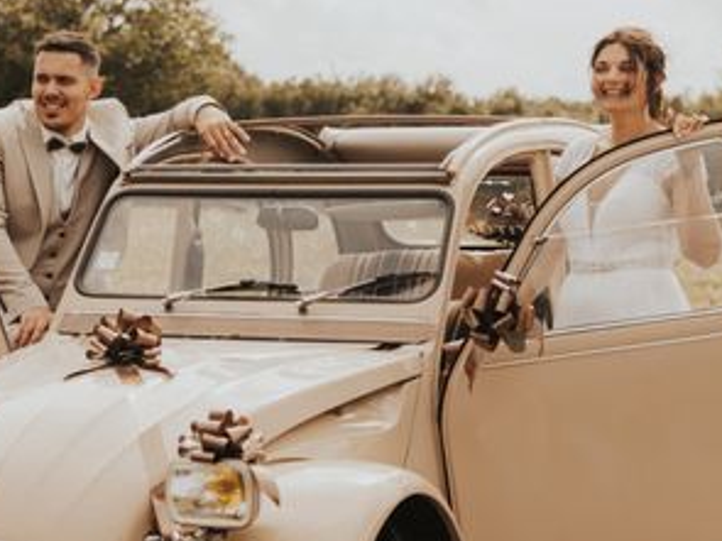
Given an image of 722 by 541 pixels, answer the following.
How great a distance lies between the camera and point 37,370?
577cm

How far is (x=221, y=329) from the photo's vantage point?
6.07m

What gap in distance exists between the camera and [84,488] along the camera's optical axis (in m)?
4.82

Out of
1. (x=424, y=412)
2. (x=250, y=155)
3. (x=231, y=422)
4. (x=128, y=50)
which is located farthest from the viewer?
(x=128, y=50)

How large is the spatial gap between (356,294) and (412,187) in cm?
43

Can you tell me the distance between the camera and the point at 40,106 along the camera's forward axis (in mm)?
7216

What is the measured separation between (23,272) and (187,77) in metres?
45.8

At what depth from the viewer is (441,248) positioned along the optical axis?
601cm

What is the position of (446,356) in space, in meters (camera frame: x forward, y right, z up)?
(5.86, 0.28, -0.28)

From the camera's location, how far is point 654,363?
19.2ft

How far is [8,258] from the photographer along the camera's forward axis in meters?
6.96

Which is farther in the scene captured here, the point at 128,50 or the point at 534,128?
the point at 128,50

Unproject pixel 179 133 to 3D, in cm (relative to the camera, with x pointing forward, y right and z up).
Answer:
(690, -68, 52)

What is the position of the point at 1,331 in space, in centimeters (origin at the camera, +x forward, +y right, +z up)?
(630, -124, -21)

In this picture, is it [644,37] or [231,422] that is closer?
[231,422]

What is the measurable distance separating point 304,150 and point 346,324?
51.1 inches

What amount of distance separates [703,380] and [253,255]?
5.29 feet

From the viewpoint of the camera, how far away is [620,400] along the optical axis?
5.81m

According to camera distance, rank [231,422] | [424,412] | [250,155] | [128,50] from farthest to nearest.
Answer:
[128,50] > [250,155] > [424,412] > [231,422]

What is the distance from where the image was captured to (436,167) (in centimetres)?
621

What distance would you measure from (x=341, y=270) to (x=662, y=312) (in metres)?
1.08

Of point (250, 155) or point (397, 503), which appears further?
point (250, 155)

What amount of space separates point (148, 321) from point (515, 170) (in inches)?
73.9
